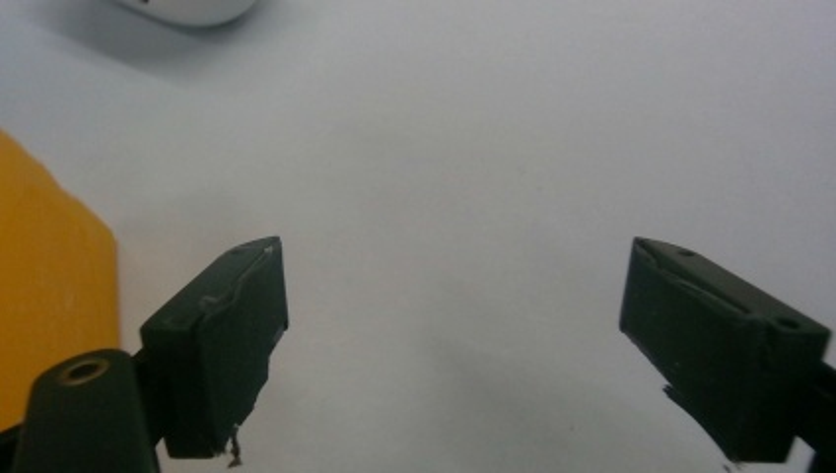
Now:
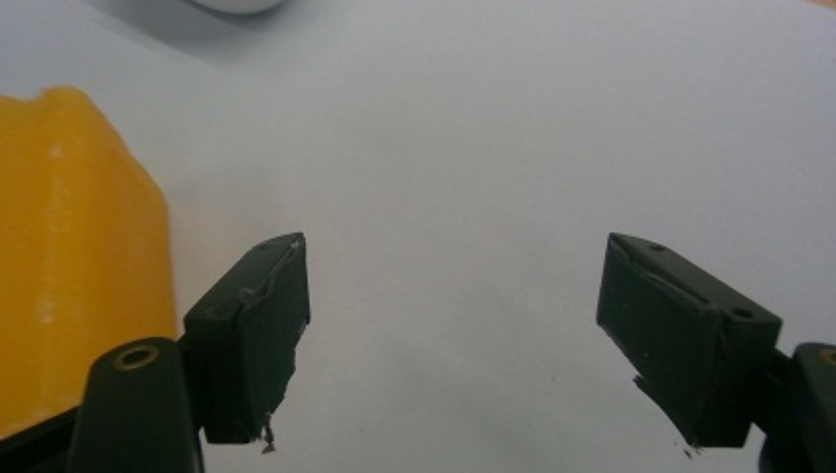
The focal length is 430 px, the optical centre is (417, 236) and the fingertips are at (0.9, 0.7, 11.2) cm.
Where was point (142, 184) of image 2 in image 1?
[77, 221]
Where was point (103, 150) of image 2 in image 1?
[16, 185]
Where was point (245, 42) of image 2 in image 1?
[209, 56]
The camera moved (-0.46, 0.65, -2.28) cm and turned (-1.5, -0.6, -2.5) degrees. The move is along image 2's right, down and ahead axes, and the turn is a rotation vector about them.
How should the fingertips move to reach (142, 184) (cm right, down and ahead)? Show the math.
In image 1: (77, 221)
Lens distortion: small
Corrected for the turn = (77, 221) rotated by (1.5, 0.6, 2.5) degrees = (85, 195)
Disparity in x = 85 − 142 = -57 px
Pixels from centre = 85 − 417 = -332 px
Depth = (focal length × move right − pixels from centre × move ahead) ÷ disparity = (430 × (-0.46) − (-332) × (-2.28)) ÷ (-57) = (-197.8 − 756.96) ÷ (-57) = -954.76 ÷ (-57) = 16.8 cm
Right of the camera = (x − centre x) × depth ÷ focal length = (142 − 417) × 16.8 ÷ 430 = -10.7 cm
Down from the camera = (y − centre y) × depth ÷ focal length = (184 − 236) × 16.8 ÷ 430 = -2.0 cm
From the fingertips = (right, down, depth) − fingertips = (-10.7, -2.0, 16.8) − (0.9, 0.7, 11.2) = (-11.6, -2.7, 5.6) cm
Would closing now pinch that exact spot? no
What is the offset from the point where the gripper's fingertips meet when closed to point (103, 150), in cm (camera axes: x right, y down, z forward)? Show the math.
In image 1: (16, 185)
Lens distortion: small
Corrected for the turn = (16, 185) rotated by (1.5, 0.6, 2.5) degrees = (26, 157)
Disparity in x = 26 − 103 = -77 px
Pixels from centre = 26 − 417 = -391 px
Depth = (focal length × move right − pixels from centre × move ahead) ÷ disparity = (430 × (-0.46) − (-391) × (-2.28)) ÷ (-77) = (-197.8 − 891.48) ÷ (-77) = -1089.28 ÷ (-77) = 14.1 cm
Right of the camera = (x − centre x) × depth ÷ focal length = (103 − 417) × 14.1 ÷ 430 = -10.3 cm
Down from the camera = (y − centre y) × depth ÷ focal length = (150 − 236) × 14.1 ÷ 430 = -2.8 cm
From the fingertips = (right, down, depth) − fingertips = (-10.3, -2.8, 14.1) − (0.9, 0.7, 11.2) = (-11.2, -3.5, 2.9) cm
Would closing now pinch that exact spot? no
